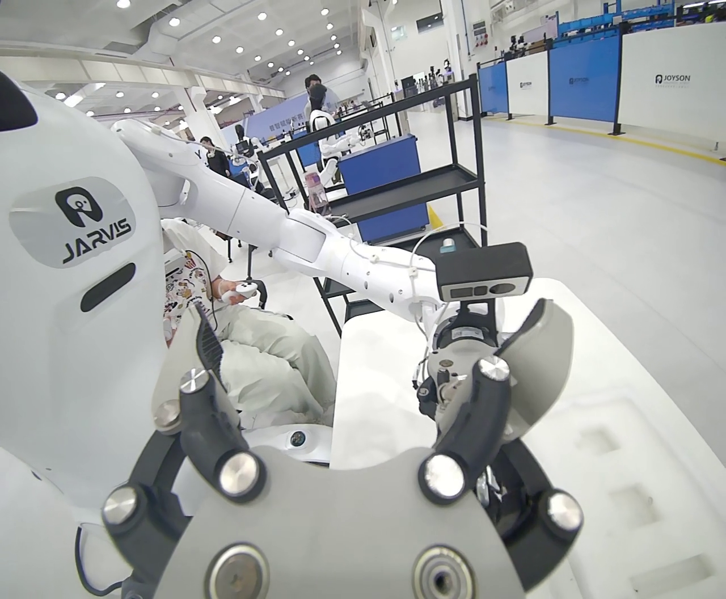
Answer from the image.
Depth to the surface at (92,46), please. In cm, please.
About 342.5 cm.
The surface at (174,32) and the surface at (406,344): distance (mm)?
About 6122 mm.
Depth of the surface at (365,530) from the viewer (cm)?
About 4.8 cm.
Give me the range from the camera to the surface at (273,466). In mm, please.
About 60 mm.
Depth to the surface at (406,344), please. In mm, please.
About 670 mm.
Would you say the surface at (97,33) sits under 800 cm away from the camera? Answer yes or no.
Yes.
